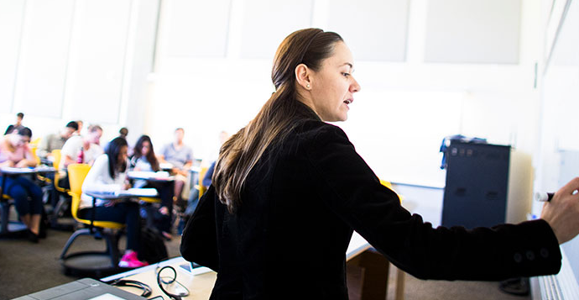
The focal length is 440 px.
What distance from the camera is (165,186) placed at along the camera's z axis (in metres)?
5.28

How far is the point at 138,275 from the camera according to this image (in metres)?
1.63

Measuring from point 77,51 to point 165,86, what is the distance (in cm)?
223

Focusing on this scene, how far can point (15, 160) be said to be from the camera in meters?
4.96

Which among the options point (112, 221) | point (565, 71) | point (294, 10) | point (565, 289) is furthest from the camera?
point (294, 10)

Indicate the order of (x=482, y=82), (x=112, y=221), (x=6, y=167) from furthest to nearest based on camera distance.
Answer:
1. (x=482, y=82)
2. (x=6, y=167)
3. (x=112, y=221)

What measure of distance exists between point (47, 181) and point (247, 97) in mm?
3197

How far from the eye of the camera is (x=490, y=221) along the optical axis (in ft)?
16.1

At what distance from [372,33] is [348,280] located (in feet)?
14.3

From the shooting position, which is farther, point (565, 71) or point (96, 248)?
point (96, 248)

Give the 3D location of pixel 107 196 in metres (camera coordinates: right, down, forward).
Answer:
(-1.45, 0.37, 3.52)

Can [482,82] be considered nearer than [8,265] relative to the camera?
No

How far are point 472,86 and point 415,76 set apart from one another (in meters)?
0.76

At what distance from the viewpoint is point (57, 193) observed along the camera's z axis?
5.78m

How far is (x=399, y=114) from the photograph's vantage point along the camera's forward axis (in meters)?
6.08

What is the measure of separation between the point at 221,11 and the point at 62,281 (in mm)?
5277

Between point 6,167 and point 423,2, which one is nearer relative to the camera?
point 6,167

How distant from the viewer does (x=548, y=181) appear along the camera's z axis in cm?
240

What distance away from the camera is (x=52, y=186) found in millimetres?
5997

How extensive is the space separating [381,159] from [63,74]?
642 cm

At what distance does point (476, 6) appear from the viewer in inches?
230

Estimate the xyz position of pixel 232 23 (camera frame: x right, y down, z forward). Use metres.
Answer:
(-0.95, -2.11, 7.40)

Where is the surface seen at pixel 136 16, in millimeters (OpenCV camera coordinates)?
(-2798, -2436, 8116)
